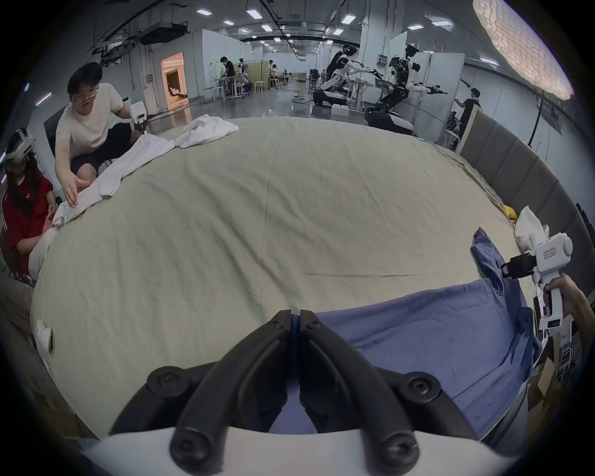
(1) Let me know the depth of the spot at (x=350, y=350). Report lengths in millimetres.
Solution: It's 66 millimetres away.
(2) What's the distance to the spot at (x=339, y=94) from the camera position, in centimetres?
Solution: Depth: 274.9 centimetres.
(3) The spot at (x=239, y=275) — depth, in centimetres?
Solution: It's about 21.3 centimetres away.
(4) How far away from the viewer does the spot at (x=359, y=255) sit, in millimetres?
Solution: The depth is 242 millimetres.
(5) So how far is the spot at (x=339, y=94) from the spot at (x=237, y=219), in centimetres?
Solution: I'd say 394.1 centimetres.
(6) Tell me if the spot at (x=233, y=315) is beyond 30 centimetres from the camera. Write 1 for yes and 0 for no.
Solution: 0
